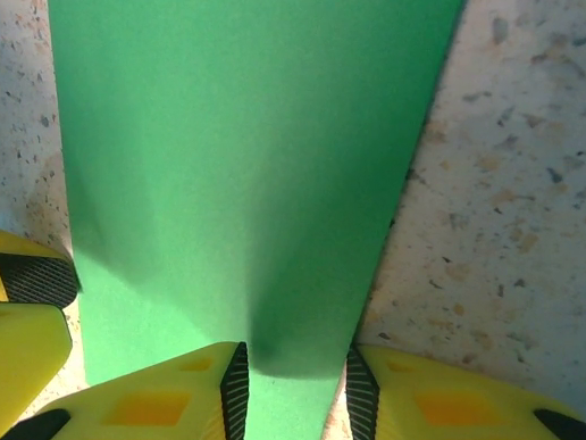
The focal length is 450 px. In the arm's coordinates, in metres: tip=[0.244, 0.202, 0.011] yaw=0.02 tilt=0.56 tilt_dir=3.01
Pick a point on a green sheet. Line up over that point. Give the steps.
Green sheet: pixel (248, 65)
Going straight down, the gripper lands at: (311, 347)
Gap right in the image: about -0.013 m
Gap up in the image: about 0.058 m
Image right, in the arm's axes = (cos(yaw), sin(yaw)) = (cos(0.02), sin(0.02)) = (1.000, 0.020)
Image up, in the arm's axes = (-sin(yaw), cos(yaw)) = (-0.020, 1.000)
Move = gap right * image right + gap up * image up = -0.013 * (1.000, 0.020) + 0.058 * (-0.020, 1.000) = (-0.014, 0.058) m
Goal = tip + move = (0.244, 0.202) + (-0.014, 0.058) = (0.230, 0.260) m
Distance to move = sqrt((-0.014)^2 + 0.058^2) = 0.060 m
Already lined up (within 0.02 m)? 0.060 >= 0.02, so no
